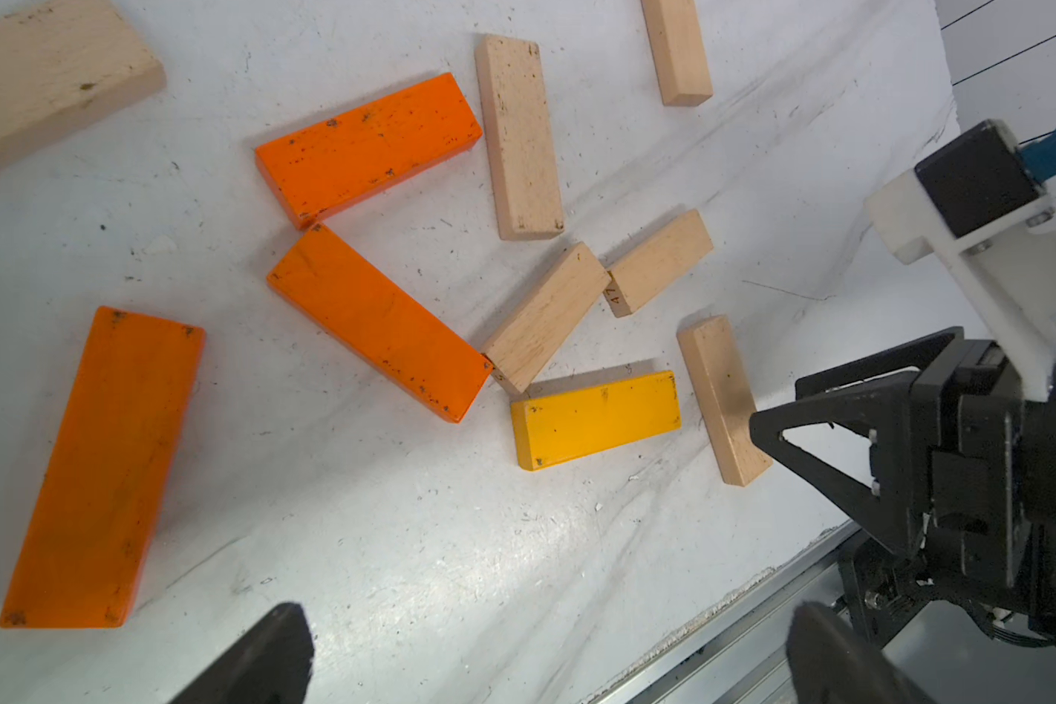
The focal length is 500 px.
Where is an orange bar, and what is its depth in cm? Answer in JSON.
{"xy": [327, 278], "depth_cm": 18.8}
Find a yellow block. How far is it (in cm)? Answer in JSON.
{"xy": [574, 424], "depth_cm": 23.3}
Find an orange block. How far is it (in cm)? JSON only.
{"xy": [99, 501], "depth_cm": 15.2}
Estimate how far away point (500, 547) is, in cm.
22.6
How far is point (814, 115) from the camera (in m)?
0.375
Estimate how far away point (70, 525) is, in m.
0.148
